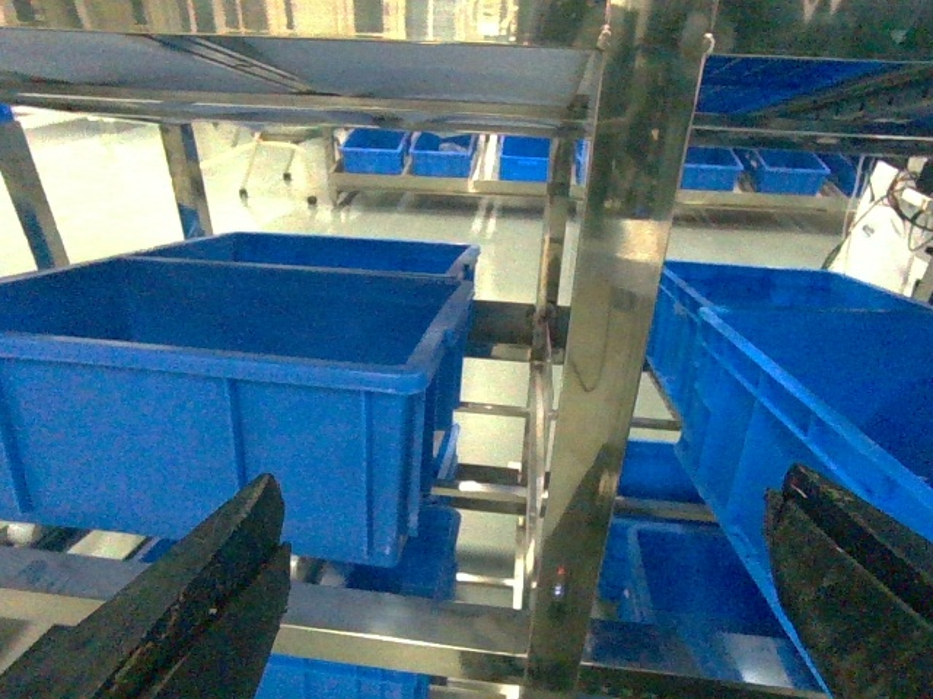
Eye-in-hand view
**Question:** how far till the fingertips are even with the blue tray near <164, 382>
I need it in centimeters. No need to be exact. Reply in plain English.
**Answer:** 28 centimeters along the approach axis.

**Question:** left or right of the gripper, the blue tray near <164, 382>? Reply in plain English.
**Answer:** Left, that's it.

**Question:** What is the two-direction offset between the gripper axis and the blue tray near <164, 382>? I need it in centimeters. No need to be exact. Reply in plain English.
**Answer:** It's 23 centimeters to the left and 16 centimeters down.

